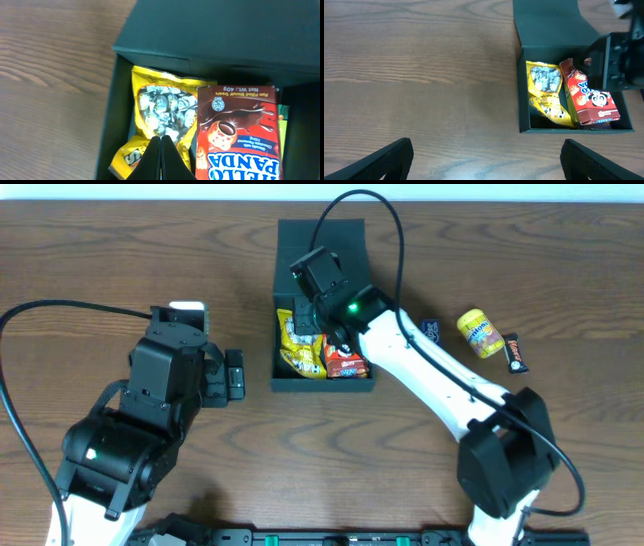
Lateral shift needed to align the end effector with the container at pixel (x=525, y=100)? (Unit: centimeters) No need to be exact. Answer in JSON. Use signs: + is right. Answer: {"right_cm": 8}
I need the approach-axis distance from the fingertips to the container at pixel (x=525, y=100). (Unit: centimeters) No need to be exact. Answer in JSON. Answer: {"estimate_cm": 22}
